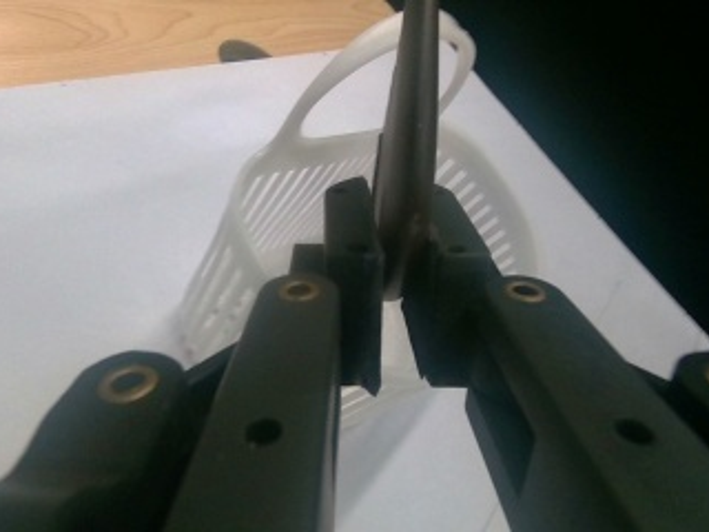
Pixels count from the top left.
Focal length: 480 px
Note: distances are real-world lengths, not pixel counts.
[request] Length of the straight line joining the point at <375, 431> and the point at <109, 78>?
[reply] 9.0 in
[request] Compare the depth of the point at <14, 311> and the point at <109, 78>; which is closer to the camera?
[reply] the point at <14, 311>
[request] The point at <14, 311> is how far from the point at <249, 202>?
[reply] 3.8 in
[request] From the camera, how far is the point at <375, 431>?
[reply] 9.0 in
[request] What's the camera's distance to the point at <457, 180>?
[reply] 9.1 in
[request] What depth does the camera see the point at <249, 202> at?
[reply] 6.9 in
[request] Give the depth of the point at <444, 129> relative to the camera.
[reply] 8.5 in
